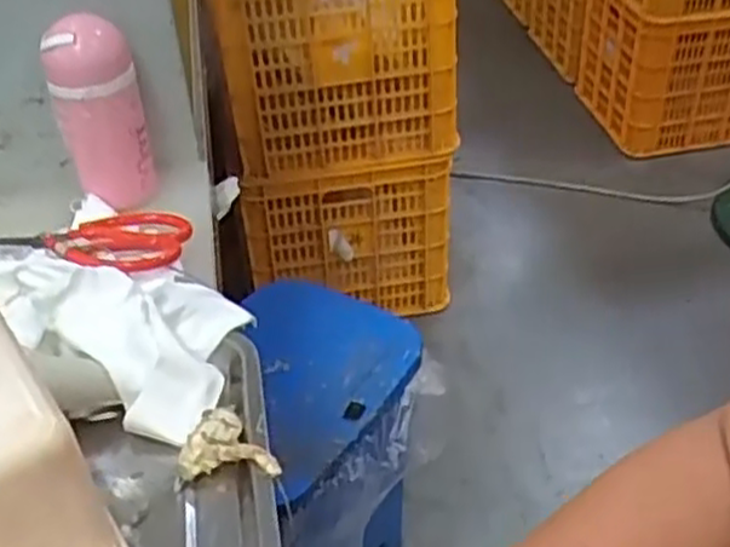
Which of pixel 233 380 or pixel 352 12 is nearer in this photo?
pixel 233 380

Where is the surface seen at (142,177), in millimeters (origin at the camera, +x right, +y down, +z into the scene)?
(-205, -88, 814)

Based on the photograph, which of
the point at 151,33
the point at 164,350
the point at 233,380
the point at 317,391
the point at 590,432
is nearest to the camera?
the point at 164,350

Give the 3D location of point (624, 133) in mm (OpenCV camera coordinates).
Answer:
(670, -361, 2276)

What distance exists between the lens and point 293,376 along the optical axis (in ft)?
3.617

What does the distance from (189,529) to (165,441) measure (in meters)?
0.073

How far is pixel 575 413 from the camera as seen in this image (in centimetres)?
173.8

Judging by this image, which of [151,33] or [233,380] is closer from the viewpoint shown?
[233,380]

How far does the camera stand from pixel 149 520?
54.4 centimetres

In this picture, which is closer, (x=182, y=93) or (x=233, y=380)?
(x=233, y=380)

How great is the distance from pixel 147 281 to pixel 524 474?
3.561 feet

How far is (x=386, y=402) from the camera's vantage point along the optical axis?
108.0 cm

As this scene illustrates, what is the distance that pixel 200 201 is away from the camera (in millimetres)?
886

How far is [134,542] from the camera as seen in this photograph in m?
0.531

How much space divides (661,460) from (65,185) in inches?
25.74

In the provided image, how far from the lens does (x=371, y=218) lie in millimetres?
1779

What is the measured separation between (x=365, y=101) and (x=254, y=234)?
0.352 metres

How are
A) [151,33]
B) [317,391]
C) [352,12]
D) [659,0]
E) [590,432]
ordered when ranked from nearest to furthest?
[151,33] < [317,391] < [352,12] < [590,432] < [659,0]

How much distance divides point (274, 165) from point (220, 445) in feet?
3.815

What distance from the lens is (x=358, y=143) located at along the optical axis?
66.32 inches

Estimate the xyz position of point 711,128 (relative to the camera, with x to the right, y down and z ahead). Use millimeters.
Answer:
(889, -371, 2259)

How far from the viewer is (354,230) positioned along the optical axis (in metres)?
1.798

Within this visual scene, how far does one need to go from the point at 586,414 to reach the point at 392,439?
0.767 metres
